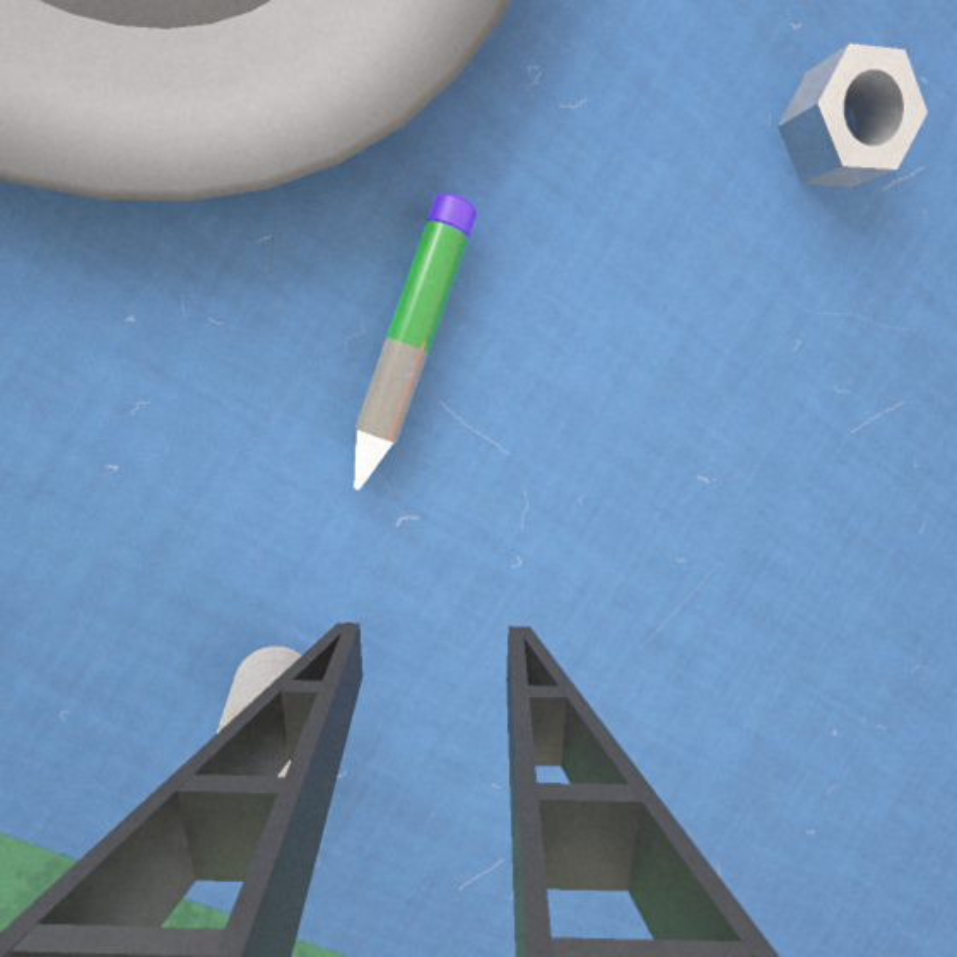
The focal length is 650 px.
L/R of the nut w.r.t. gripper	Right.
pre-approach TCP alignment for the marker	1.2 cm to the left / 5.5 cm up.
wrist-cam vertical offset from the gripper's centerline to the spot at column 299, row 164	10.1 cm up.
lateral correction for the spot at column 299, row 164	Left.
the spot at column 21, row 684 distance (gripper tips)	15.1 cm.
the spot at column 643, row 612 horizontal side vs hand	Right.
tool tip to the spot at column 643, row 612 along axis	9.8 cm.
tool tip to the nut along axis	15.3 cm.
